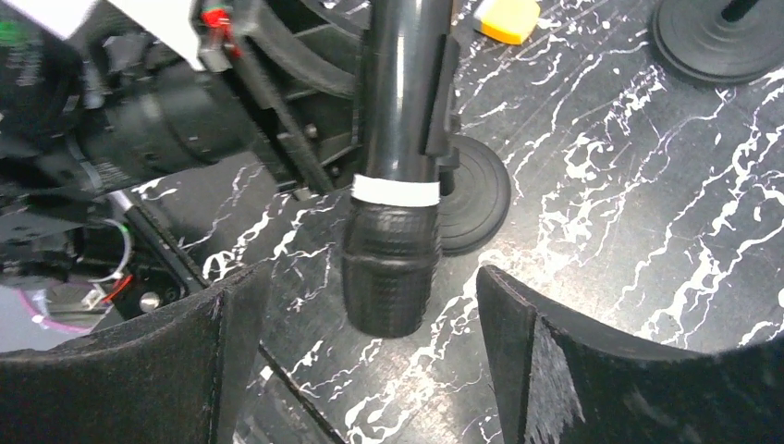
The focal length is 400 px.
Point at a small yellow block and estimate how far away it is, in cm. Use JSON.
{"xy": [505, 18], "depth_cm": 37.4}
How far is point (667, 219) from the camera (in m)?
0.334
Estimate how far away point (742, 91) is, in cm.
34.2
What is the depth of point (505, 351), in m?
0.114
